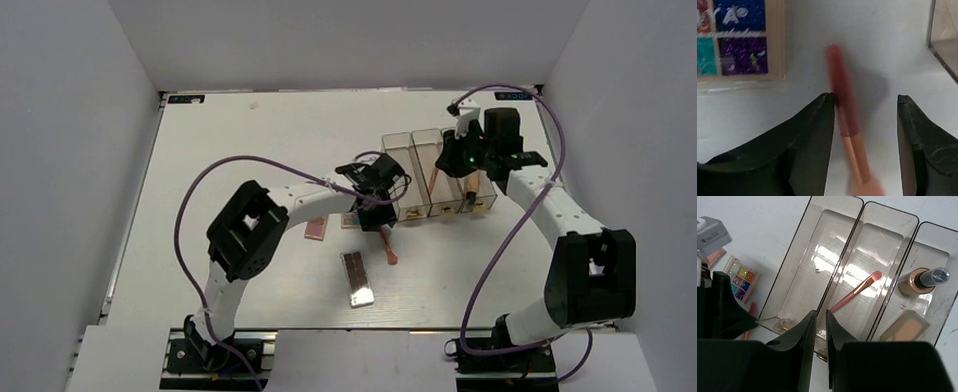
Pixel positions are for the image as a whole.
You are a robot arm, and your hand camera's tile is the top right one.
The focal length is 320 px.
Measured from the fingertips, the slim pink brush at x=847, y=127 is 0.9 in away.
